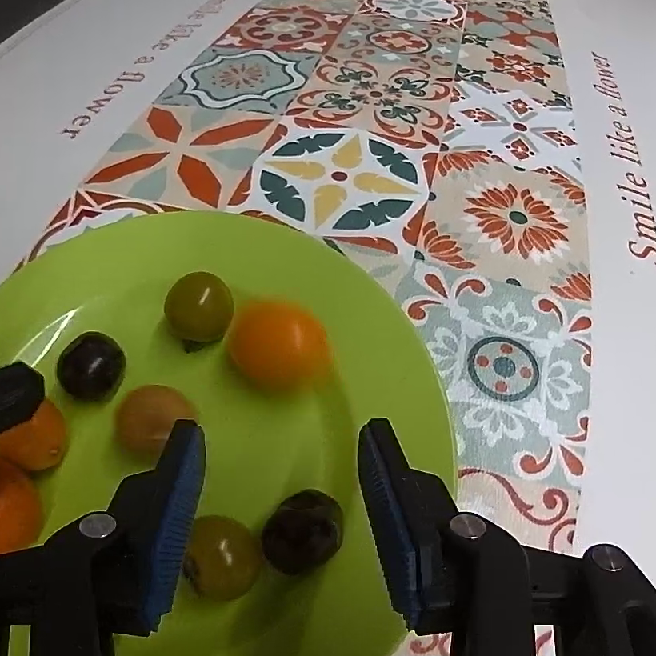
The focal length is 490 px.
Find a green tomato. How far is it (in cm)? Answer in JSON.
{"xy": [199, 306], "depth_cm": 18.7}
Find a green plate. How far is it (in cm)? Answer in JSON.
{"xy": [403, 358], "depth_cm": 17.5}
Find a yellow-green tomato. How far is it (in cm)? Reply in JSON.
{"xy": [223, 556], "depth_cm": 13.2}
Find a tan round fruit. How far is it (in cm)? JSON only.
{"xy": [155, 418], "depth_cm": 16.5}
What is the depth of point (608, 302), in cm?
20.5
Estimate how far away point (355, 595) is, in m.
0.133
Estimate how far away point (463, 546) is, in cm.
7.2
